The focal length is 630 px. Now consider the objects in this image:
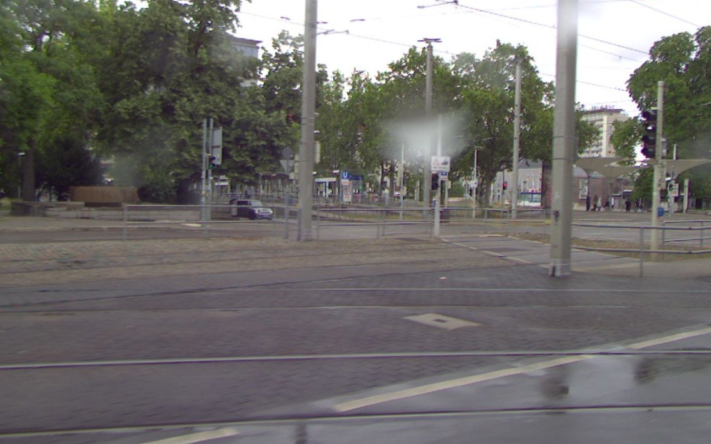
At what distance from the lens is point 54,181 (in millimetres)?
34168

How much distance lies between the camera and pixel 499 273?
1172cm

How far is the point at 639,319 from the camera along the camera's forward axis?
766cm

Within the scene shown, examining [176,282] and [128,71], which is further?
[128,71]

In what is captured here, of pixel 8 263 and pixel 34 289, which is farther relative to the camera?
pixel 8 263

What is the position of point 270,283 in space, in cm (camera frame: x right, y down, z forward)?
(-135, 93, 986)

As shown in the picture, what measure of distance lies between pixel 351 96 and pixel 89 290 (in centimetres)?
5860

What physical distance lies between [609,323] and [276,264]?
651cm

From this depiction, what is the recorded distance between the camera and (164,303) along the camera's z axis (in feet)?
26.3

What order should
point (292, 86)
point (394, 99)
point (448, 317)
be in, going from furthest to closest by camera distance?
point (394, 99) > point (292, 86) > point (448, 317)

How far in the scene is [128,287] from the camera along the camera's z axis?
29.4 ft

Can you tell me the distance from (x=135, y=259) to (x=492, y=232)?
1358 centimetres

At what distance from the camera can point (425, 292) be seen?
9.48 meters

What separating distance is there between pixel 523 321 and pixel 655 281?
4.78 m

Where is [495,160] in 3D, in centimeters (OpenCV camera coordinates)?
(1255, -545, 5818)

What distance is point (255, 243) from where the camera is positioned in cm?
1647

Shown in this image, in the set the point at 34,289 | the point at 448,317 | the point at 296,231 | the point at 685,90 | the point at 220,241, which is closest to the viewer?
the point at 448,317

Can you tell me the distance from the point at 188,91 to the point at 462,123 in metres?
26.0

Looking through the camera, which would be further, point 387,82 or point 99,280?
point 387,82

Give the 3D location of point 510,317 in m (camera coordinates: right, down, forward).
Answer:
(1.85, 1.11, 7.88)

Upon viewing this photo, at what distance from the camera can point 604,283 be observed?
10.9 meters

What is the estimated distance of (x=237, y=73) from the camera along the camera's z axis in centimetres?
4085

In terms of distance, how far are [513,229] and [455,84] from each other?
37.0m
